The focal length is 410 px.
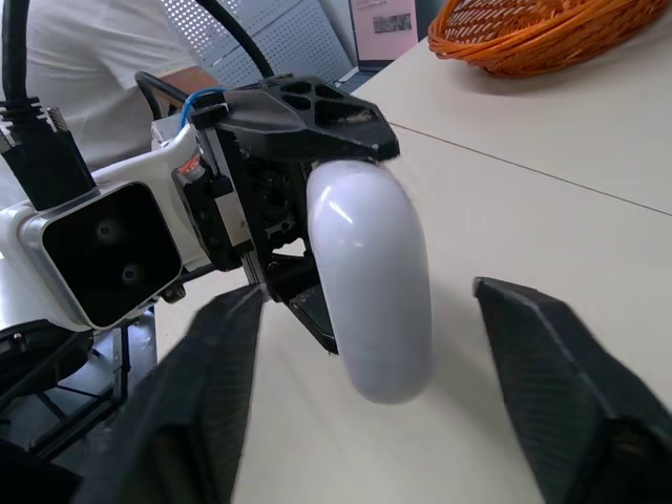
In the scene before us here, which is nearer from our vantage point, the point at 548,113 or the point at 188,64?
the point at 548,113

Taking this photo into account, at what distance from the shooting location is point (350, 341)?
81mm

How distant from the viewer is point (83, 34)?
78.1 centimetres

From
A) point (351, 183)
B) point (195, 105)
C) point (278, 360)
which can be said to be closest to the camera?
point (351, 183)

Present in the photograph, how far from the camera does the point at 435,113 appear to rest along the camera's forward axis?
0.49 meters

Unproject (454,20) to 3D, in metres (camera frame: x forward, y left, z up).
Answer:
(0.526, -0.149, 0.304)

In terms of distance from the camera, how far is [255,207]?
148 mm

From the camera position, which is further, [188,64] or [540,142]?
[188,64]

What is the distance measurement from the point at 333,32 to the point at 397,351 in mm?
1476

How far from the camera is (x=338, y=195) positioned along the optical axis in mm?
77

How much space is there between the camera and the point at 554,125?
1.205 feet

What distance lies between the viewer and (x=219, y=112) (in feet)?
0.41

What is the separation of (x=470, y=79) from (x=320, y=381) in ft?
1.35

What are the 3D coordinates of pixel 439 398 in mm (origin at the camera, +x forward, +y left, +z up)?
(247, -61, -86)

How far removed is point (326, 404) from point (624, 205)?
24.5 centimetres

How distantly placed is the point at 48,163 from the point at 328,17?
4.614 feet

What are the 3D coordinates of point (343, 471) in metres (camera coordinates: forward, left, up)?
(0.245, -0.003, -0.130)

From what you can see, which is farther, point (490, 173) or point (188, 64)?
point (188, 64)

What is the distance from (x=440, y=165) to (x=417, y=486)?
29.7 centimetres

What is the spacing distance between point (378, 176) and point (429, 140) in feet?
1.33

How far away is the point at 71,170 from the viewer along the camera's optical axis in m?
0.14

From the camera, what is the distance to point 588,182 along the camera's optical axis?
0.30 meters

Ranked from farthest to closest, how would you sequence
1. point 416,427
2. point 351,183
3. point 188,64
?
point 188,64
point 416,427
point 351,183
